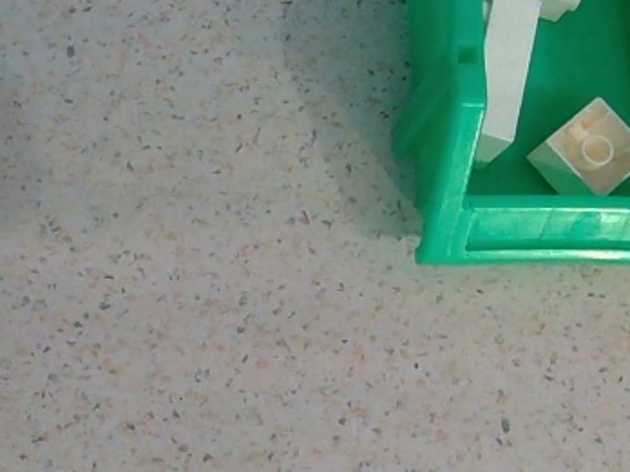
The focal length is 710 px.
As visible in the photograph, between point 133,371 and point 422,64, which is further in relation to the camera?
point 422,64

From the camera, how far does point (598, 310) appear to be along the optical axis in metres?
0.299

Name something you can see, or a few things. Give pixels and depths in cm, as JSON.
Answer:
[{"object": "white-brick bin", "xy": [455, 96], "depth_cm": 23.2}]

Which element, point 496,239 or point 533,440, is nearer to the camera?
point 496,239

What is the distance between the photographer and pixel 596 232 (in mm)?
262

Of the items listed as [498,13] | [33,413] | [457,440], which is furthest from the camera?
[498,13]

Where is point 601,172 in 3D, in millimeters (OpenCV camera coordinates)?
(112, -25, 287)

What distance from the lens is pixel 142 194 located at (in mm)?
281

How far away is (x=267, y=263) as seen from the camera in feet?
0.924

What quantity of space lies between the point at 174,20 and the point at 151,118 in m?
0.047

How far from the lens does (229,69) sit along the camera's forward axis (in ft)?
0.986

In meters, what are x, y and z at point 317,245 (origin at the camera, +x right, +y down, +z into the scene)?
(0.001, 0.004, 0.287)

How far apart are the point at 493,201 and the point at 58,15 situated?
195 millimetres

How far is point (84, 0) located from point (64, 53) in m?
0.026

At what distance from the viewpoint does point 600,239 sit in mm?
265

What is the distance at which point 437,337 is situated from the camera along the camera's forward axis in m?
0.285

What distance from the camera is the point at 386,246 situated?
291 millimetres

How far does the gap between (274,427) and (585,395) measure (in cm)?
12.6
